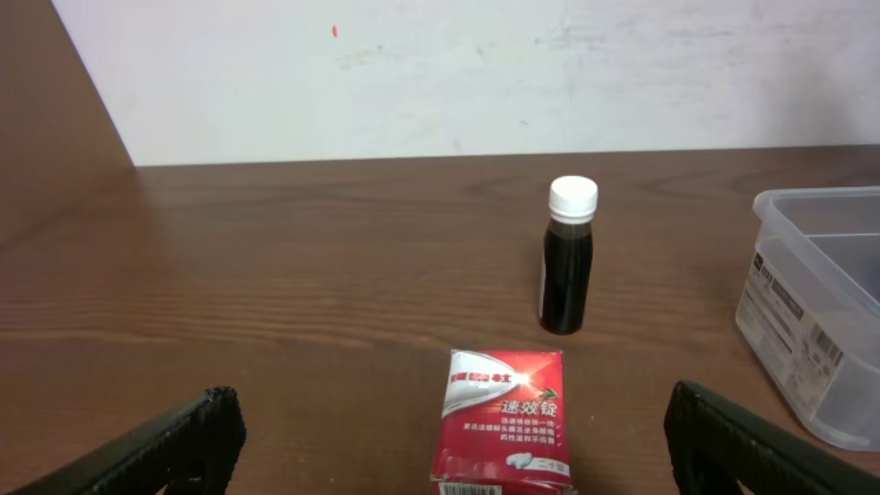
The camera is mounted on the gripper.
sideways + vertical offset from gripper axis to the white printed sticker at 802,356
20 cm right, then 9 cm down
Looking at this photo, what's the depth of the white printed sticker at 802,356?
24 cm
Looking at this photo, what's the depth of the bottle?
30 cm
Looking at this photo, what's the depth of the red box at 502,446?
20 cm
